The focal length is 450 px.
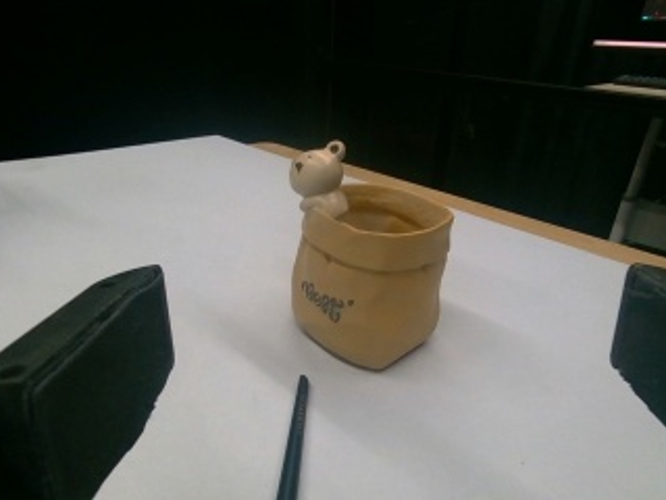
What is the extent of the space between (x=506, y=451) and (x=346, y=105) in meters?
1.535

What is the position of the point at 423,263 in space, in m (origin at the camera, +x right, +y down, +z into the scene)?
(0.043, 0.006, 0.211)

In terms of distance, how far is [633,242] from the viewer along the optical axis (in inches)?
59.79

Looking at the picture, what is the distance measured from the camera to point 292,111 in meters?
1.547

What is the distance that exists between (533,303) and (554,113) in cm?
178.8

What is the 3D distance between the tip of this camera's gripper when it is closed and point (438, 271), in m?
0.121

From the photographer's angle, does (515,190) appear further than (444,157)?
Yes

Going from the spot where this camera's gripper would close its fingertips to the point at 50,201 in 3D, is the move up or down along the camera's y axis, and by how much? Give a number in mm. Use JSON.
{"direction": "up", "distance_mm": 52}

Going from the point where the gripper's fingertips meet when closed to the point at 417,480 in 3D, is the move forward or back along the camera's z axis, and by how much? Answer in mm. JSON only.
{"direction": "forward", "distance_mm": 67}

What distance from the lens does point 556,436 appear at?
0.202 metres

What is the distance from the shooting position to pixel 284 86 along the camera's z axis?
1.480 meters

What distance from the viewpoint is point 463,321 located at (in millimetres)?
283

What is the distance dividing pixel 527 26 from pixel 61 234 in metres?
1.897

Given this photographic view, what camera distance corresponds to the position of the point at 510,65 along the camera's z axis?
5.690 ft

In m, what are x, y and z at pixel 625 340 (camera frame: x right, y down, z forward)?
(0.054, 0.017, 0.080)

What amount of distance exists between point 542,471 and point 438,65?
151.1cm

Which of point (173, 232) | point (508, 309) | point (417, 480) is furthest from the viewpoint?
point (173, 232)

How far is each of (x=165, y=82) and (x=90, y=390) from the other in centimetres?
123.5

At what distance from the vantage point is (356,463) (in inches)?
7.28

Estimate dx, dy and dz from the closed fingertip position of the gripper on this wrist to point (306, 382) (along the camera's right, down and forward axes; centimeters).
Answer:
(-2.5, 5.8, 10.9)

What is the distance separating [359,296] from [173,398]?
99mm

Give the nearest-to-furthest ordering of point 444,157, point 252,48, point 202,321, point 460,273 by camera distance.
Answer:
point 202,321
point 460,273
point 252,48
point 444,157

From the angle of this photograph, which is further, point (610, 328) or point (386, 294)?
point (610, 328)

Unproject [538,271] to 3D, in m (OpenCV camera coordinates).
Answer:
(0.162, 0.017, 0.351)

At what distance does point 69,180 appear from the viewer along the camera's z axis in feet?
1.613

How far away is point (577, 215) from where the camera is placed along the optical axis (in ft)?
6.229
